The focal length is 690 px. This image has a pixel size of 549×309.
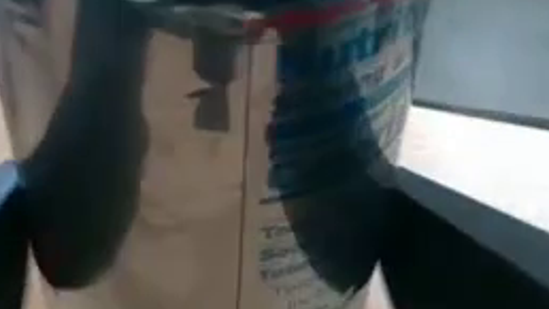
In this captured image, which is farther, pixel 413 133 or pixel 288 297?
pixel 413 133

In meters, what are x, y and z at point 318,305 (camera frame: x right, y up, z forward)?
(0.005, -0.019, 0.094)

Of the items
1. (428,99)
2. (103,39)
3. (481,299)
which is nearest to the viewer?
(103,39)

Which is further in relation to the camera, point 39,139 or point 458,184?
point 458,184

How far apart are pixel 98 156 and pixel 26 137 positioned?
0.01 meters

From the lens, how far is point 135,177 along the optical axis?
2.91 inches

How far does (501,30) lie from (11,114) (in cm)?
227.1

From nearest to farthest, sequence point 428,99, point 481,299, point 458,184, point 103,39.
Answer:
point 103,39, point 481,299, point 458,184, point 428,99

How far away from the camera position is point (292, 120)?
0.07 meters

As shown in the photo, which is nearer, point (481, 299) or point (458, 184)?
point (481, 299)

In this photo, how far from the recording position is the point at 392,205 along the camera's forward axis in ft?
0.33

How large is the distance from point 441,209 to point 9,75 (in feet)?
0.18

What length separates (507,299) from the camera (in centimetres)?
8.0

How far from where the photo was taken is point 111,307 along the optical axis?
8.9 centimetres

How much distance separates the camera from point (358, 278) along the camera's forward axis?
99 millimetres

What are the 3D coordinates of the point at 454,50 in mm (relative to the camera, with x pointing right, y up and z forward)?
(515, 311, 2114)

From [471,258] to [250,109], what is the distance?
34 millimetres

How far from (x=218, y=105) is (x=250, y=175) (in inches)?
0.40

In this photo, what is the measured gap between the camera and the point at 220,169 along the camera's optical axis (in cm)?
7.3

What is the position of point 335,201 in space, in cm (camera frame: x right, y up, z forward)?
(0.7, -0.5, 8.3)

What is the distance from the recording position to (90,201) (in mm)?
78

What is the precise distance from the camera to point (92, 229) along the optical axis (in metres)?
0.08
